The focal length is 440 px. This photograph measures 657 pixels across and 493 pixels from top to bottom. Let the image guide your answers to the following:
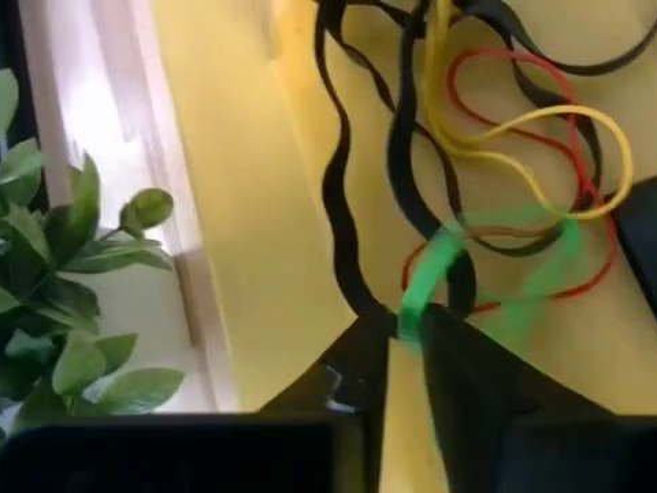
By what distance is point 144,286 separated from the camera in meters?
0.164

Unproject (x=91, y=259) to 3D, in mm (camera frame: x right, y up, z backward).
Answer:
(-76, -4, -150)

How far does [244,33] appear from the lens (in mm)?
206

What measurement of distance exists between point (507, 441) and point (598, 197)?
10.8 centimetres

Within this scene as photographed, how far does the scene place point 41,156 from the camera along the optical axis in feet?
0.494

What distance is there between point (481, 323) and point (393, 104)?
9.5 cm

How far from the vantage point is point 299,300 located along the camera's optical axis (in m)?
0.177

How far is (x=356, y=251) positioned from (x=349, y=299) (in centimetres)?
1.9

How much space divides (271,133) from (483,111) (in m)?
0.090

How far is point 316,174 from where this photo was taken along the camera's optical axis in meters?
0.201

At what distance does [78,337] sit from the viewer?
0.461 ft

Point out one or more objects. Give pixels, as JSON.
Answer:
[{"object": "green band", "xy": [441, 260]}]

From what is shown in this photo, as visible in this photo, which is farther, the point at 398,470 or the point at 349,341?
the point at 398,470

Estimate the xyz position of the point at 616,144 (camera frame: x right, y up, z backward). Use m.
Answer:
(0.096, 0.034, -0.138)

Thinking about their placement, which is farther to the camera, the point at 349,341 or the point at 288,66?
the point at 288,66

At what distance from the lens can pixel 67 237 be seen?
0.146 m

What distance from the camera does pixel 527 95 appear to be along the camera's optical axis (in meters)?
0.154

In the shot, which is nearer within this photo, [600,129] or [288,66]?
[600,129]
